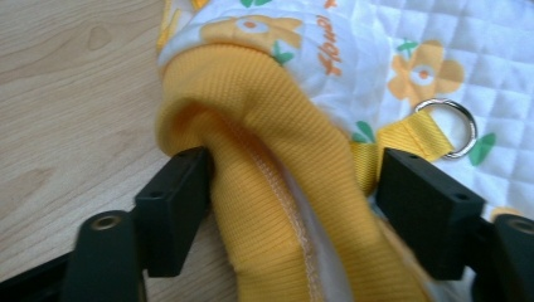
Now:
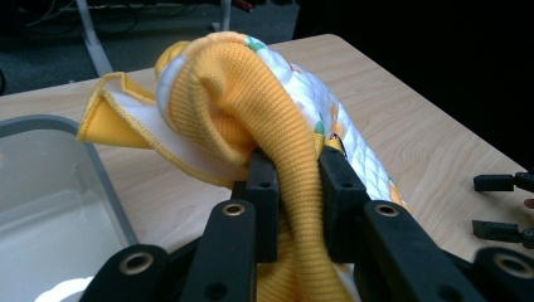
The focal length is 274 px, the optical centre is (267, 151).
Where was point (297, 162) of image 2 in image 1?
moved
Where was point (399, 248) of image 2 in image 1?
on the gripper
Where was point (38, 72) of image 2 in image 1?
out of view
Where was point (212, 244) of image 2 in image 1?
on the gripper
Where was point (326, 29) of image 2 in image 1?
out of view
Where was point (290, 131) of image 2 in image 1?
moved
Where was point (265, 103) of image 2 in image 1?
moved
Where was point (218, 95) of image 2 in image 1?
moved
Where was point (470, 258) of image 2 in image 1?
out of view
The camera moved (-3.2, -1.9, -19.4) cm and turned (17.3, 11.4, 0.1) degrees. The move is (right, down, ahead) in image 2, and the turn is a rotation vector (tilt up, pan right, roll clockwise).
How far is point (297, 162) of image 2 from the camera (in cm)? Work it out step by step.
Match in image 1: it moved, so can't triangulate
Estimated depth ≈ 8.8 cm
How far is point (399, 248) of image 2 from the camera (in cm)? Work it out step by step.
Match in image 1: it moves with the camera, so can't triangulate
Estimated depth ≈ 5.6 cm
